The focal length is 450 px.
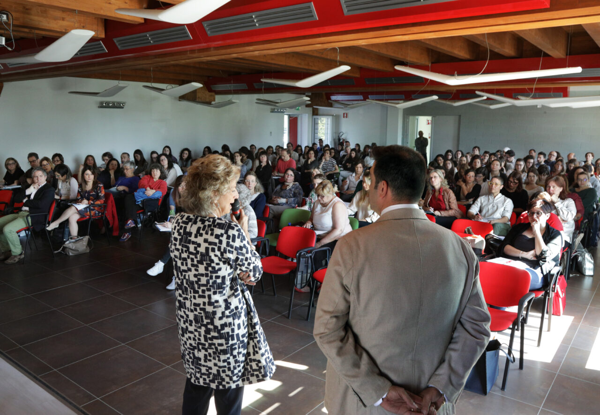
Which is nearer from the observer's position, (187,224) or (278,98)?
(187,224)

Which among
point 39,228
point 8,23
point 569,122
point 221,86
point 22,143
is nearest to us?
point 8,23

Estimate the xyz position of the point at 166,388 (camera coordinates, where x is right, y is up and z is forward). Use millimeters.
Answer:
(-929, -1259, 3150)

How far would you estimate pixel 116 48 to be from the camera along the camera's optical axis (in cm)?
589

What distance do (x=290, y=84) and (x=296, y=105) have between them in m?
5.19

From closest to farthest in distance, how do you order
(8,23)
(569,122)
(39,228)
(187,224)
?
(187,224) < (8,23) < (39,228) < (569,122)

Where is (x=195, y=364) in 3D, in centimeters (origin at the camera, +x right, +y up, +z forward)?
(-49, -73, 213)

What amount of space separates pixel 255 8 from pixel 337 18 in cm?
86

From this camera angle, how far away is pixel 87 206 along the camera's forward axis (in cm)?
682

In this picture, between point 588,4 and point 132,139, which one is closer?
point 588,4

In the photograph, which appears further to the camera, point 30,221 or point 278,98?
point 278,98

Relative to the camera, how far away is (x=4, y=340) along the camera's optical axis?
3.87 m

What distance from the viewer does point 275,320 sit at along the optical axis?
434cm

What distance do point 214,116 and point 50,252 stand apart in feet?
29.2

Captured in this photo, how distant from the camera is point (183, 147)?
13945 millimetres

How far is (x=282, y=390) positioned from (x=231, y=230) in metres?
1.66

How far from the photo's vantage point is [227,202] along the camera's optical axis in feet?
7.20

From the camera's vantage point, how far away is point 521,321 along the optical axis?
11.4 feet

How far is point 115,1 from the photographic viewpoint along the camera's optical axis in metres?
4.68

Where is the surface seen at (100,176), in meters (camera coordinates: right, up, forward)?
(-3.98, 0.62, 9.04)

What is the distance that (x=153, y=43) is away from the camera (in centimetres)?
543

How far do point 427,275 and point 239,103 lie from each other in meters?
14.7

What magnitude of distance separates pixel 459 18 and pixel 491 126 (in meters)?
14.0
